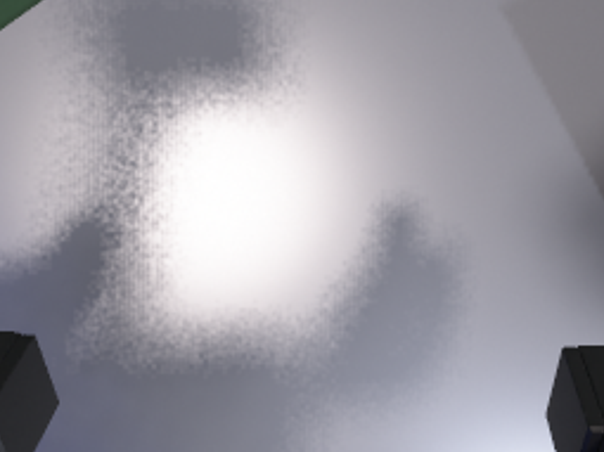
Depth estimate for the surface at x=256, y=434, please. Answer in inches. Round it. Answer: Roughly 8 inches.
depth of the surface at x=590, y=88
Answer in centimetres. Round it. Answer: 21 centimetres from the camera.
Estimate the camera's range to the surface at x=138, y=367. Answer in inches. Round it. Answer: It's 8 inches away.
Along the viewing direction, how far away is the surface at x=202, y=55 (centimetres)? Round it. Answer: Roughly 19 centimetres from the viewpoint.
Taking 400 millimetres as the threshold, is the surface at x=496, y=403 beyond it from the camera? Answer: no
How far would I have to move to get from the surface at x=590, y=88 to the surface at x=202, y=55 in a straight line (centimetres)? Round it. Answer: It comes to 12 centimetres.
